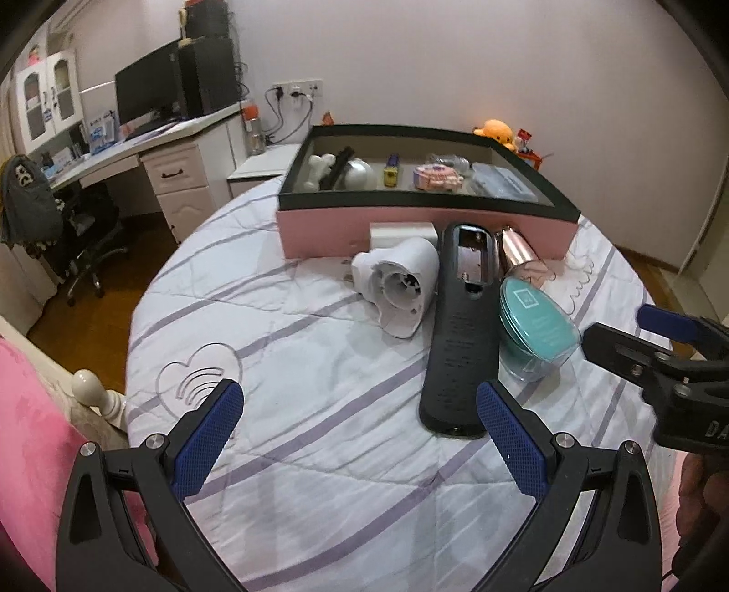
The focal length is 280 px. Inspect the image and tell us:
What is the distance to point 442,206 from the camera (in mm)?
202

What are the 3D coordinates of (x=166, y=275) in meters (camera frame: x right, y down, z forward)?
(-0.178, -0.023, 0.217)

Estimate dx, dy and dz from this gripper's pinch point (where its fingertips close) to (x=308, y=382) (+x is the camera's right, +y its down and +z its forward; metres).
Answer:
(-0.028, 0.013, 0.025)

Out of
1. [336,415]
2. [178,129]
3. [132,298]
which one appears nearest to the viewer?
[336,415]

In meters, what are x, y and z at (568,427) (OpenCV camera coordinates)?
(0.133, 0.081, 0.126)

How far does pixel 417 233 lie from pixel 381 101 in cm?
126.2

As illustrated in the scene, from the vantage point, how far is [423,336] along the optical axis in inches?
7.02

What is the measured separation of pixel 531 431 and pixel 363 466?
0.087 metres

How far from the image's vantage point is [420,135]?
1.177 feet

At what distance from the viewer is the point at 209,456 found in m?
0.073

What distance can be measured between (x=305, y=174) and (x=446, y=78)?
1.217 meters

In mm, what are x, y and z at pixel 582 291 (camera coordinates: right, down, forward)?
(217, -8, 206)

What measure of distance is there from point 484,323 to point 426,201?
0.332 ft

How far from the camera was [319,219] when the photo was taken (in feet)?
0.679

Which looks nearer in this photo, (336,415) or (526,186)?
(336,415)

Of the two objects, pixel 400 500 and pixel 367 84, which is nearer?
pixel 400 500

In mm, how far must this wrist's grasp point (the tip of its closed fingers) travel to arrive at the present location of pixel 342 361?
36

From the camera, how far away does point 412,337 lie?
0.583 ft

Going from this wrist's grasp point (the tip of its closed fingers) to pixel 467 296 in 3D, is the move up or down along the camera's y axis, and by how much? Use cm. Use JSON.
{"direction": "up", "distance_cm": 3.7}

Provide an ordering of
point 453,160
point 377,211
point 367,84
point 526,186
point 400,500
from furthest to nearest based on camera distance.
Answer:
point 367,84 > point 453,160 > point 526,186 > point 377,211 > point 400,500

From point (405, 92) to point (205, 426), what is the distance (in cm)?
142.5

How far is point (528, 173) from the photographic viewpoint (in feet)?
0.909

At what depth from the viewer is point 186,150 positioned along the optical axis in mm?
790

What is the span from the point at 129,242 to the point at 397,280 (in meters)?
2.169

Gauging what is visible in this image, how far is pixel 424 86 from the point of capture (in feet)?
3.292

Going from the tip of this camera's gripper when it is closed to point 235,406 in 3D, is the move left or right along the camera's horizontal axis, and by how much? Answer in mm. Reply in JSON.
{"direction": "left", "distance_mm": 48}
